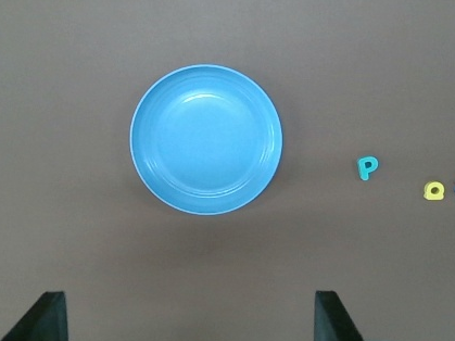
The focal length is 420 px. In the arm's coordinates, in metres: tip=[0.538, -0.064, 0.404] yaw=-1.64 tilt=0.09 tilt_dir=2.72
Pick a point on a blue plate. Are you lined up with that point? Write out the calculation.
Blue plate: at (206, 131)
Where the gripper would land: (220, 135)
Offset right in the image: about -0.018 m
Offset up in the image: about 0.005 m
Image right, in the arm's axes = (cos(yaw), sin(yaw)) = (cos(-1.64), sin(-1.64)) = (-0.069, -0.998)
Image up, in the arm's axes = (-sin(yaw), cos(yaw)) = (0.998, -0.069)
Move = offset right * image right + offset up * image up = -0.018 * (-0.069, -0.998) + 0.005 * (0.998, -0.069) = (0.006, 0.018) m
New position = tip + move = (0.538, -0.064) + (0.006, 0.018) = (0.544, -0.046) m
Length of the move = sqrt(0.006^2 + 0.018^2) = 0.019 m
Lined up (within 0.02 m)? 0.019 < 0.02, so yes
